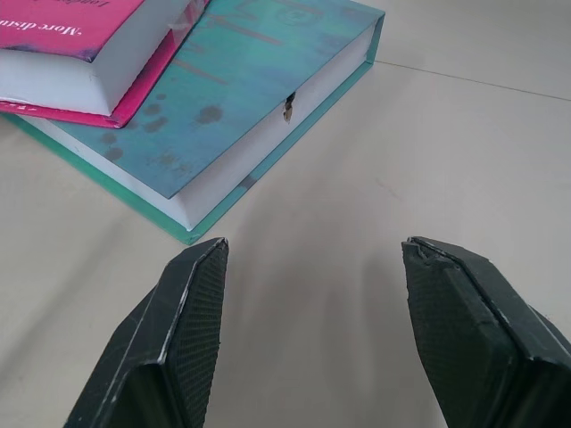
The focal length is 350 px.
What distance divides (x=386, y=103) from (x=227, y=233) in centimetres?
11.9

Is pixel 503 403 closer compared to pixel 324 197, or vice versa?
pixel 503 403

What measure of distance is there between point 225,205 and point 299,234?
0.115 feet

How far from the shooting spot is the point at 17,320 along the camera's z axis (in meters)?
0.119

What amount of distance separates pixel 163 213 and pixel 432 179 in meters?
0.120

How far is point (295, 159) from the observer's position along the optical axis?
0.169m

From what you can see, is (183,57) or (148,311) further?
(183,57)

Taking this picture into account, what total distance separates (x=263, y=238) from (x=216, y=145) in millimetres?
41

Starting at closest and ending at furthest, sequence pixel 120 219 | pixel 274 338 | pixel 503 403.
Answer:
pixel 503 403, pixel 274 338, pixel 120 219

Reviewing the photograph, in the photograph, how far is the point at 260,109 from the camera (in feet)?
0.491

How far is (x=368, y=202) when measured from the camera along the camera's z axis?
0.500 ft

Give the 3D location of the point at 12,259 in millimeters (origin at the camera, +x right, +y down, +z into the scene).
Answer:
(-103, 17, 134)

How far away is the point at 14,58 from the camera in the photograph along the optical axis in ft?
0.411

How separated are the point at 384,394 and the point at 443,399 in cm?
3.4

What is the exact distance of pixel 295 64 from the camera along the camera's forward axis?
0.171 metres

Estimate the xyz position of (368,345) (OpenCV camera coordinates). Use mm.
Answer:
(28, 42, 113)

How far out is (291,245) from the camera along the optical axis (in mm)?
139

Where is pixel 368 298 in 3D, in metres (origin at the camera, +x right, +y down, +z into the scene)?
(0.031, 0.030, 0.124)

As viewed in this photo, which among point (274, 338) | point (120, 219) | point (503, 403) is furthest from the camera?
point (120, 219)

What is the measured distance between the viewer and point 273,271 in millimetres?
131

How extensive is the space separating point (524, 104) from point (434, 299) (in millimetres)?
180

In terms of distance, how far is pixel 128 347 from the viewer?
60mm

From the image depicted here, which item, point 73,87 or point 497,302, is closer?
point 497,302
